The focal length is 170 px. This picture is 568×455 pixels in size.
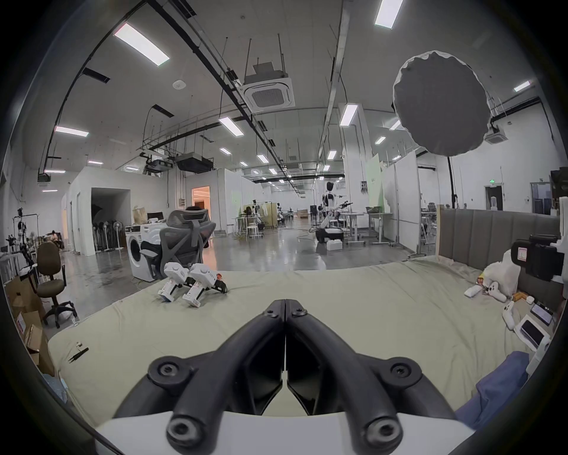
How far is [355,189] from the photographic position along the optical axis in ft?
18.132

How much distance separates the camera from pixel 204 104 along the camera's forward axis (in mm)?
4080

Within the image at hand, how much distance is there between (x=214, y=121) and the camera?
474.7 centimetres

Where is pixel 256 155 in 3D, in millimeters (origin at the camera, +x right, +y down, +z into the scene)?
(-1308, -3382, 7301)

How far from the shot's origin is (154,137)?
5072 millimetres

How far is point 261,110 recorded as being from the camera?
318.9 centimetres

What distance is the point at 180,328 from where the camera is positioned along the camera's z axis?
17.64 inches

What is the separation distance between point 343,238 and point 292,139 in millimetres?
5524

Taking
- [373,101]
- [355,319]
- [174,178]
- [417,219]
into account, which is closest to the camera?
[355,319]

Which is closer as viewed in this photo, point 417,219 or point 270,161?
point 417,219

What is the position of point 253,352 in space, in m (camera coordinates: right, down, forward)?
(-0.014, 0.056, 0.062)

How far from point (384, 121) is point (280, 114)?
14.110ft

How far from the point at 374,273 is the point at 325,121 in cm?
601.5

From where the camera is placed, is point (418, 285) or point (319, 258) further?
point (319, 258)

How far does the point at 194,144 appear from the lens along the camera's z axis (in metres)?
5.931

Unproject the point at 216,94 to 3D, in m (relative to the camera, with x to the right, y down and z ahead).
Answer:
(-2.034, -4.020, 3.747)

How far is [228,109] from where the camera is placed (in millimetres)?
4084

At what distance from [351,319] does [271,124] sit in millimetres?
7350

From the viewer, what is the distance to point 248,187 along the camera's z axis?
23.926ft

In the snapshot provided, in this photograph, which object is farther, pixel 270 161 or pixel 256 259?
pixel 270 161

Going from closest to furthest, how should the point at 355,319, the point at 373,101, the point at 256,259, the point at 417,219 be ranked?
the point at 355,319 → the point at 417,219 → the point at 256,259 → the point at 373,101

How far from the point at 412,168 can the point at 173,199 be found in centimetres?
819.6

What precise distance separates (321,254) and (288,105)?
327.0cm
